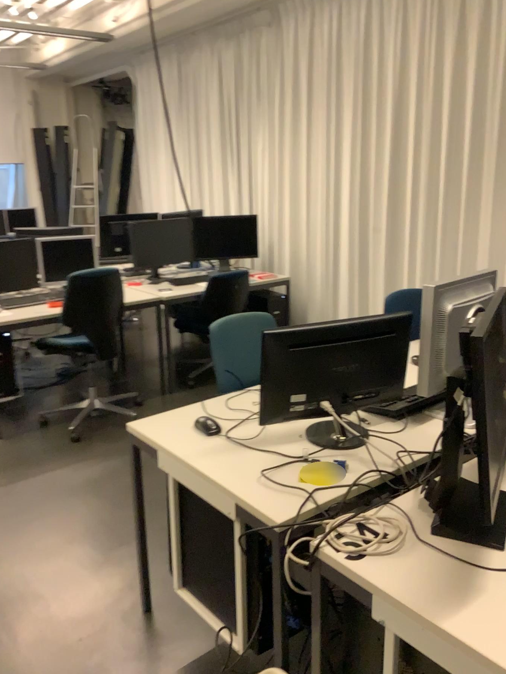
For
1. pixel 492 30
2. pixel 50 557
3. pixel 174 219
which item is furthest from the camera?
pixel 174 219

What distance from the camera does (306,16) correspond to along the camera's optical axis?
177 inches

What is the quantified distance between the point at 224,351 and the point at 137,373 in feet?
6.36

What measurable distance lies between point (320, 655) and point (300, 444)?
1.90 ft

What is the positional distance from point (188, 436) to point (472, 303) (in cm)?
97

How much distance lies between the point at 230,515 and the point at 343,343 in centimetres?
60

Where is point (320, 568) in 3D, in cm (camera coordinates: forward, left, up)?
(138, -15, -53)

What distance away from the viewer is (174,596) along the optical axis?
226 centimetres

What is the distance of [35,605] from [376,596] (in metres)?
1.55

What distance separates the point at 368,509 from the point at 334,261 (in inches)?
137

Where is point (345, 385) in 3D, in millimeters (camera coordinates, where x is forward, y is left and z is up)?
(1860, -285, -149)

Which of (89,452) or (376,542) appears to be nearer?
(376,542)

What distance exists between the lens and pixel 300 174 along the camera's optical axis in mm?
4820

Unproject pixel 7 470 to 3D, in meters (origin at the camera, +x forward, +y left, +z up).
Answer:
(3.29, 1.33, -0.72)

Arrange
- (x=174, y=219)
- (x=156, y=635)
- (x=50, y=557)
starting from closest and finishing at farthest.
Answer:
(x=156, y=635) → (x=50, y=557) → (x=174, y=219)

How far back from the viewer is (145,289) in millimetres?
4355

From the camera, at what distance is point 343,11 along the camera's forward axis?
425cm

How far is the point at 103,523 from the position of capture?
9.06 ft

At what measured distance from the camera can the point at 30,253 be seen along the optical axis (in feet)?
14.9

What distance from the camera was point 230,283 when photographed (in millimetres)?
4581

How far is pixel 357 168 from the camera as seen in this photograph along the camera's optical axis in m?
4.43

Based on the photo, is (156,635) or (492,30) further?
(492,30)

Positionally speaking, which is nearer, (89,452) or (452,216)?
(89,452)
